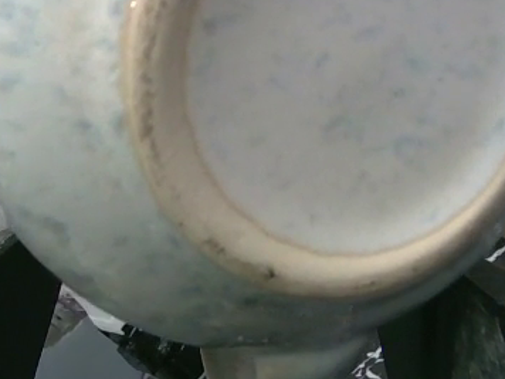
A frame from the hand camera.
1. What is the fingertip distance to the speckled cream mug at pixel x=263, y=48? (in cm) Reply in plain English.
Measured from the fingertips, the speckled cream mug at pixel x=263, y=48 is 9.7 cm away.
